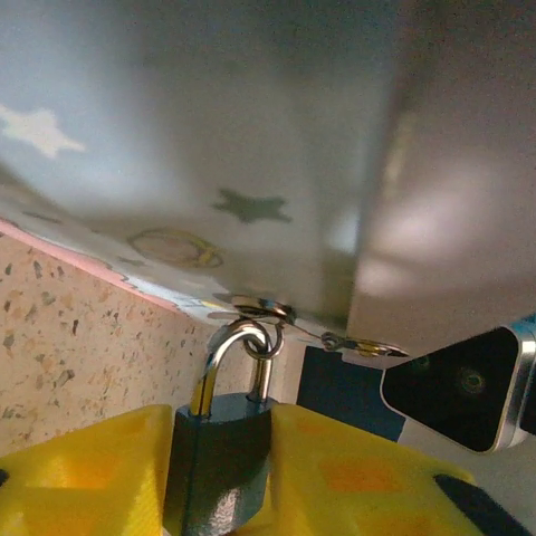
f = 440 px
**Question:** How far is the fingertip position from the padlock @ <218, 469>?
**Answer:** approx. 10 millimetres

